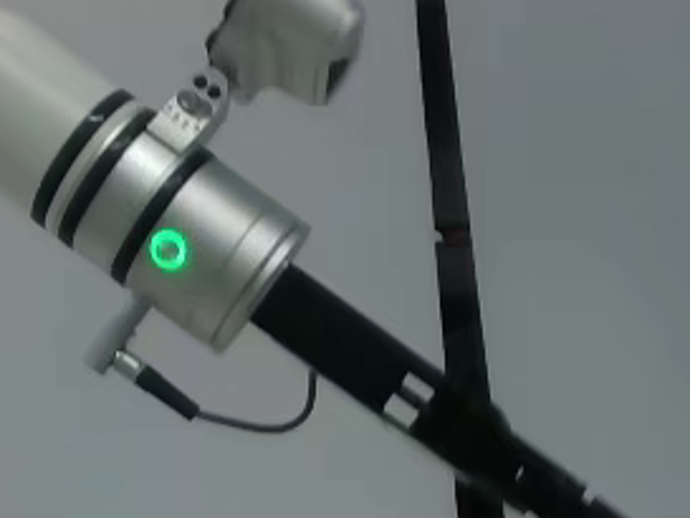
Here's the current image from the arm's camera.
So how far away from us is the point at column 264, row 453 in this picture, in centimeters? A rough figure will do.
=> 94 cm
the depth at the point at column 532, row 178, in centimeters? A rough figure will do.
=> 93 cm
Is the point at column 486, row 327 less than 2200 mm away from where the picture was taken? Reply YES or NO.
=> YES
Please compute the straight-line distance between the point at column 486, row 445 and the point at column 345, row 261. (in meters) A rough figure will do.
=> 0.47 m
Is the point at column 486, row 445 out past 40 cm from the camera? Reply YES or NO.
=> YES
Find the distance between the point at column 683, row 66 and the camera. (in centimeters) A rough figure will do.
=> 81 cm
